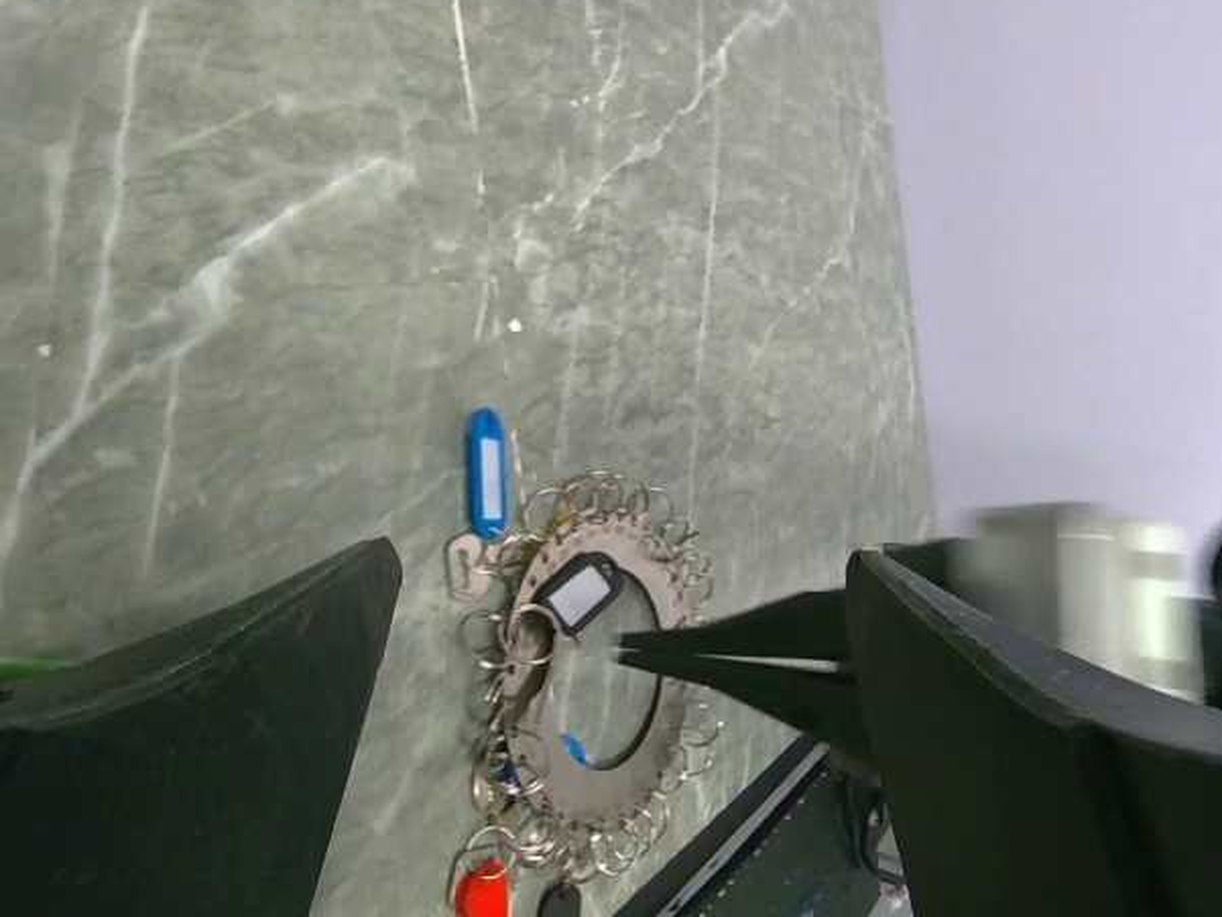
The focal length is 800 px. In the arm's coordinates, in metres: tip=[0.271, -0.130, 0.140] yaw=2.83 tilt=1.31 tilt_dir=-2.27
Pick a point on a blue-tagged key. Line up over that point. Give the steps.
Blue-tagged key: at (484, 436)
Going straight down, the gripper lands at: (246, 585)
Offset right in the image ≈ 0.079 m
Offset up in the image ≈ 0.061 m
Image right, in the arm's axes = (cos(yaw), sin(yaw)) = (cos(2.83), sin(2.83)) = (-0.952, 0.307)
Image up, in the arm's axes = (-sin(yaw), cos(yaw)) = (-0.307, -0.952)
Move = offset right × image right + offset up × image up = 0.079 × (-0.952, 0.307) + 0.061 × (-0.307, -0.952) = (-0.094, -0.034) m
Target = tip + move = (0.271, -0.130) + (-0.094, -0.034) = (0.177, -0.164) m
Length of the move = √((-0.094)² + (-0.034)²) = 0.100 m
Lined up already (within 0.02 m)? 0.100 ≥ 0.02, so no
